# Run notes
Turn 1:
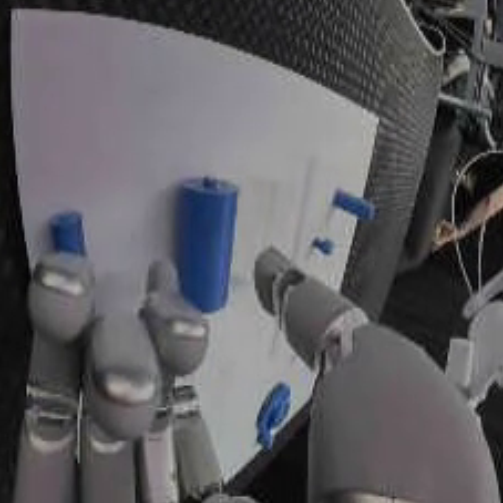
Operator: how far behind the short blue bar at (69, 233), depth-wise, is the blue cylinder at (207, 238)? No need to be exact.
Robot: 43mm
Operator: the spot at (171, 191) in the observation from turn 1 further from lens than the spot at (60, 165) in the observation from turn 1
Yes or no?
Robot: yes
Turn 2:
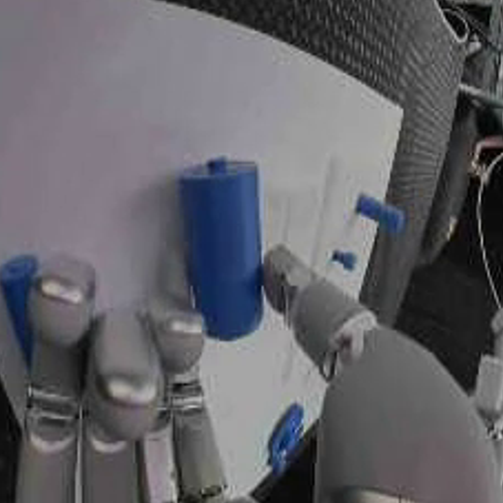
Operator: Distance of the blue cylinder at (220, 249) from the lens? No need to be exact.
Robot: 120mm
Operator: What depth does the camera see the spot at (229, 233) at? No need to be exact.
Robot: 118mm
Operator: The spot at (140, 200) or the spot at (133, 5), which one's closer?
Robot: the spot at (133, 5)
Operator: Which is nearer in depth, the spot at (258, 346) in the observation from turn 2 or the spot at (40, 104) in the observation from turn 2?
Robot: the spot at (40, 104) in the observation from turn 2
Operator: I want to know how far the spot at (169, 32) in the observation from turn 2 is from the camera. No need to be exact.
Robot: 105mm
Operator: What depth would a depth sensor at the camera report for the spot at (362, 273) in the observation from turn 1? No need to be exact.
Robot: 501mm
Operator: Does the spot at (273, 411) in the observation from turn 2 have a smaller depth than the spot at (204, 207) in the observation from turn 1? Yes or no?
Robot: no
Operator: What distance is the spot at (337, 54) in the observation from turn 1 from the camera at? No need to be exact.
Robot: 258mm
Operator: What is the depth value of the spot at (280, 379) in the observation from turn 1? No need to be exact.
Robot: 360mm
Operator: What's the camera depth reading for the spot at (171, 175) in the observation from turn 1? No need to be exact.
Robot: 161mm
